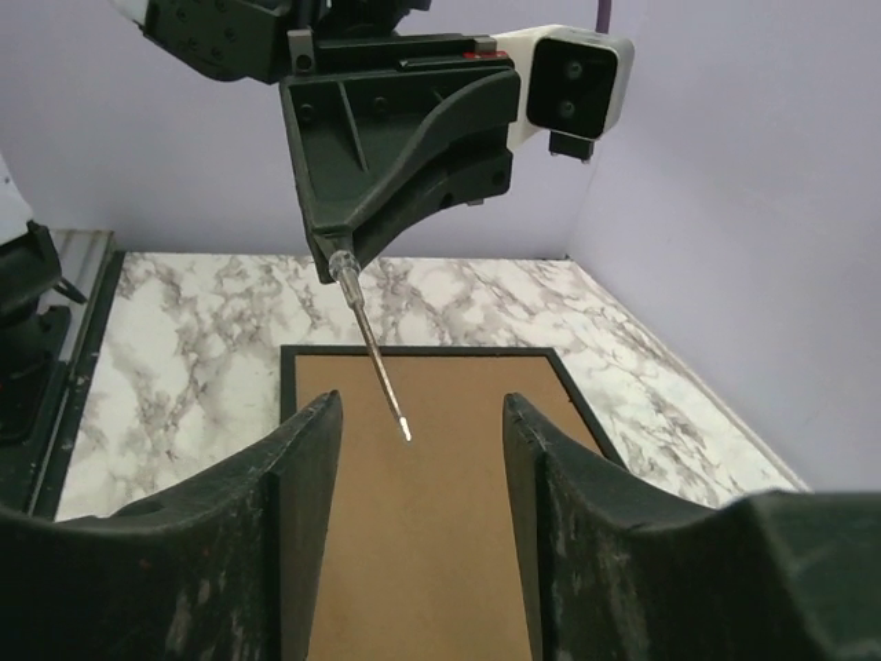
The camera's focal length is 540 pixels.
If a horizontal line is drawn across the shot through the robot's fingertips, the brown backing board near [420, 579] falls below it.
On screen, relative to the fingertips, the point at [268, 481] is lower.
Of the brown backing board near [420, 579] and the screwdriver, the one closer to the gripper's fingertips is the screwdriver.
